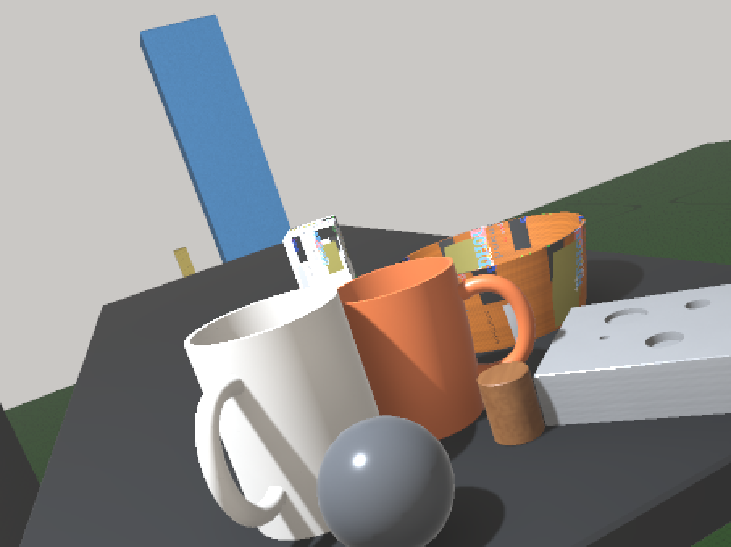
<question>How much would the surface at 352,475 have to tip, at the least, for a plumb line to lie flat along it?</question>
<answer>41°.</answer>
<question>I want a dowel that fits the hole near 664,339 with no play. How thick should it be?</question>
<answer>2.0 centimetres.</answer>
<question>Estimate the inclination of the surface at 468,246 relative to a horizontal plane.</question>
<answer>79°.</answer>
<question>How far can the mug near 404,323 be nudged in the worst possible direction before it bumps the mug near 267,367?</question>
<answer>0.6 centimetres.</answer>
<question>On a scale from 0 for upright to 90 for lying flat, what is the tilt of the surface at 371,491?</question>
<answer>27°.</answer>
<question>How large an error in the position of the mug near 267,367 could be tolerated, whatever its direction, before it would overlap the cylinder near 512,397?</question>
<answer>5.4 centimetres.</answer>
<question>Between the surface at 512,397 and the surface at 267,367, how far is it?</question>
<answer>12.4 centimetres.</answer>
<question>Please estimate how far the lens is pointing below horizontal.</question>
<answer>11°.</answer>
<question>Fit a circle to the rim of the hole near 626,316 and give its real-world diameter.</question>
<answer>2.5 centimetres.</answer>
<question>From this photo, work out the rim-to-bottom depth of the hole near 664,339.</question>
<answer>0.5 centimetres.</answer>
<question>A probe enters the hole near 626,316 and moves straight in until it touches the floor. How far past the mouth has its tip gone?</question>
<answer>0.3 centimetres.</answer>
